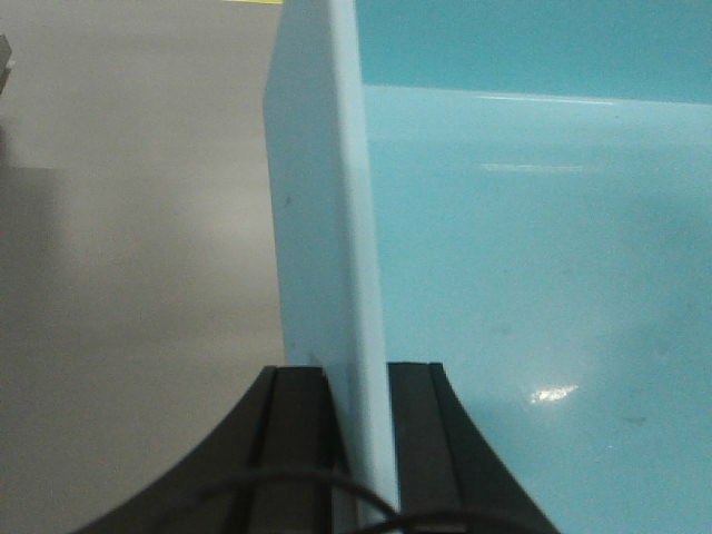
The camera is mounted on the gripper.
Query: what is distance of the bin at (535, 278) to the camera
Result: Roughly 190 mm.
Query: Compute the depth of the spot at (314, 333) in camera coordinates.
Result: Roughly 116 mm.
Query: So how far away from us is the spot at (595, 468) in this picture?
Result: Roughly 175 mm.
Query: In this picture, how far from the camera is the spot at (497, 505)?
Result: Roughly 70 mm.
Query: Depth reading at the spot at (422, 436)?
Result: Roughly 83 mm.
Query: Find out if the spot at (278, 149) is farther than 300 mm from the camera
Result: Nope.
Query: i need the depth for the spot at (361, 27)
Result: Roughly 172 mm.
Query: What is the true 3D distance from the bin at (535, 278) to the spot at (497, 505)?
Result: Roughly 131 mm.
